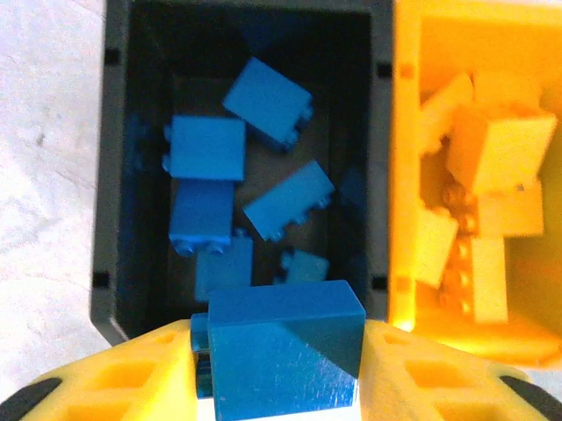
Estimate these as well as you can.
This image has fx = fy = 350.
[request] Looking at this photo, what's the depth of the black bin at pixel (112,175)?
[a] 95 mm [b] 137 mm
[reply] [b] 137 mm
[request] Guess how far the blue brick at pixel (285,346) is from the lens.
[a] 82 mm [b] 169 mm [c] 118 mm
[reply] [a] 82 mm
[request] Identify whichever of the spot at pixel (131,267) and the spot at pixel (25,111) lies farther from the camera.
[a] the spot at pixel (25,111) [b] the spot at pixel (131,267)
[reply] [a] the spot at pixel (25,111)
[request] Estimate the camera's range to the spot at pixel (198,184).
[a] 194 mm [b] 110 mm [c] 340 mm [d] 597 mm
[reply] [a] 194 mm
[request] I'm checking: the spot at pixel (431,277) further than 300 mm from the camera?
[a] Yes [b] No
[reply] [b] No
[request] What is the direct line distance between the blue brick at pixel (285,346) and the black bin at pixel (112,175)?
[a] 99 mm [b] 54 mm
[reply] [a] 99 mm
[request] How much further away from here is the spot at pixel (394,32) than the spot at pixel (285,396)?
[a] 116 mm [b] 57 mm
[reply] [b] 57 mm
